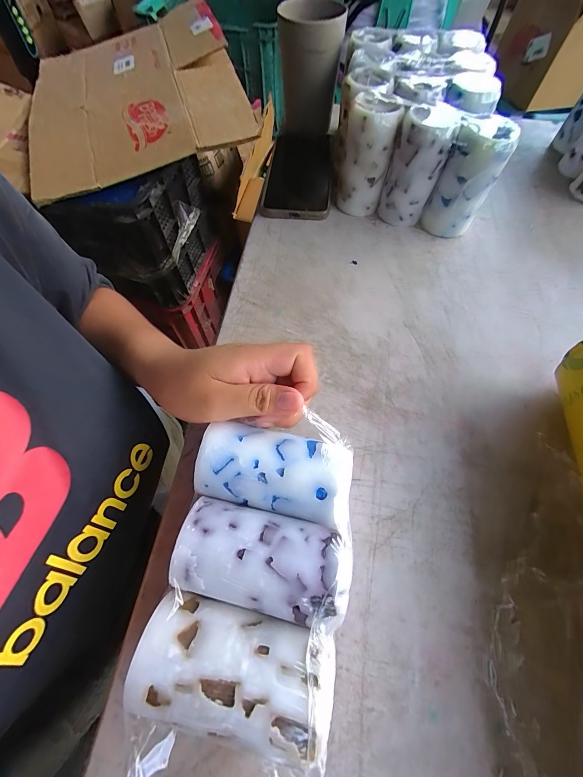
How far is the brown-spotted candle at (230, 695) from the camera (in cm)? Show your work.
Edge pixels: (131, 659), (332, 710)
Actual size ≈ 10.8 cm
Size in the image = √((332 − 131)² + (710 − 659)²) = 207 px
Focal length ≈ 300 px
Distance = focal length × actual size / size in the image = 300 × 10.8 / 207 = 15.7 cm
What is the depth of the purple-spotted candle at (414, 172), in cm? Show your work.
Edge pixels: (438, 102), (397, 227)
Actual size ≈ 13.4 cm
Size in the image = √((438 − 397)² + (227 − 102)²) = 132 px
Distance = focal length × actual size / size in the image = 300 × 13.4 / 132 = 30.5 cm
